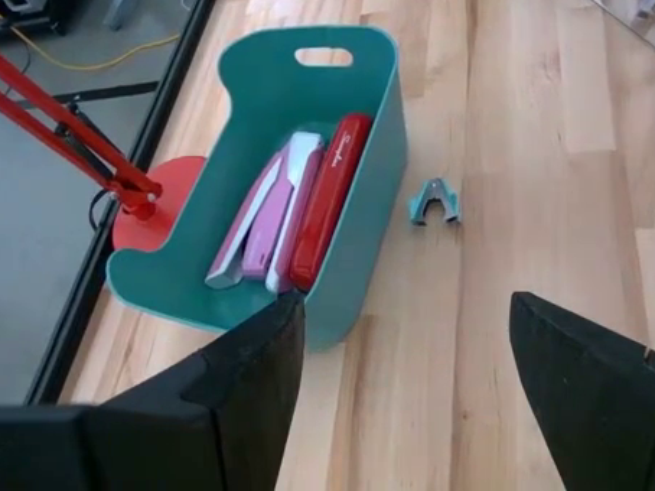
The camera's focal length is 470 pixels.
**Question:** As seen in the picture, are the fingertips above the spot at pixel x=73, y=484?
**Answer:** Yes.

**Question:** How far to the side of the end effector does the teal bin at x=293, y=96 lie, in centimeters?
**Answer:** Probably 8.9 cm left.

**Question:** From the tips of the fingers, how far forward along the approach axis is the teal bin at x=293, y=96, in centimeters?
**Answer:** 40.4 cm forward.

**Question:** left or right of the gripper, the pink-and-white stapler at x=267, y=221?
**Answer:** Easy: left.

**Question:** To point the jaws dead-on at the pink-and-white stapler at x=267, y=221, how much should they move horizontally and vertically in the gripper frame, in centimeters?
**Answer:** Go 10.6 cm left and 8.2 cm down.

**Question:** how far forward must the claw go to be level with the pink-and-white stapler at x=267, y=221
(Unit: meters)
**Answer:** It's 0.318 m.

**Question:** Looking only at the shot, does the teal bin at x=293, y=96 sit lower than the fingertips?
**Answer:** No.

